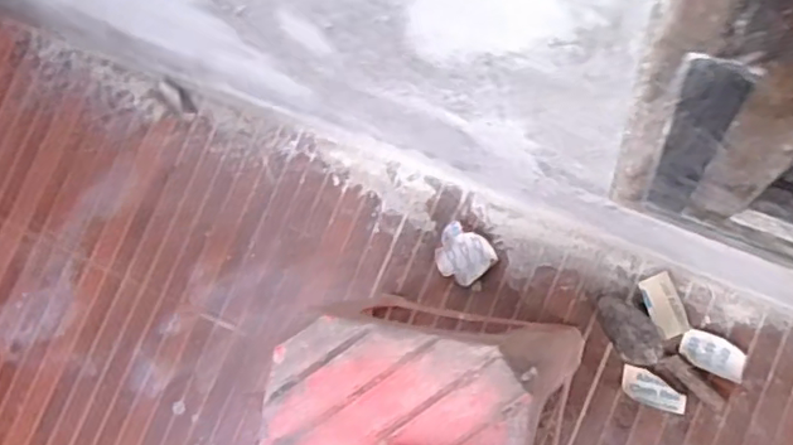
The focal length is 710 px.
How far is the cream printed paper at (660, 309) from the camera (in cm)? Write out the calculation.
Edges: (651, 275), (678, 338)
Physical size ≈ 11.0 cm
Apparent size = √((678 - 651)² + (338 - 275)²) = 69 px
Depth = focal length × physical size / apparent size = 710 × 11.0 / 69 = 113.2 cm
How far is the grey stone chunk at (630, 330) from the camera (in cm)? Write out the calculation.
Edges: (603, 293), (653, 366)
Physical size ≈ 14.1 cm
Apparent size = √((653 - 603)² + (366 - 293)²) = 88 px
Depth = focal length × physical size / apparent size = 710 × 14.1 / 88 = 113.8 cm
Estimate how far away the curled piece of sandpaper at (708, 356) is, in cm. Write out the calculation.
Edges: (680, 340), (745, 369)
Physical size ≈ 11.2 cm
Apparent size = √((745 - 680)² + (369 - 340)²) = 71 px
Depth = focal length × physical size / apparent size = 710 × 11.2 / 71 = 112.0 cm
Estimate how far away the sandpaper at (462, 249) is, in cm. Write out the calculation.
Edges: (442, 229), (497, 263)
Physical size ≈ 10.8 cm
Apparent size = √((497 - 442)² + (263 - 229)²) = 65 px
Depth = focal length × physical size / apparent size = 710 × 10.8 / 65 = 118.0 cm
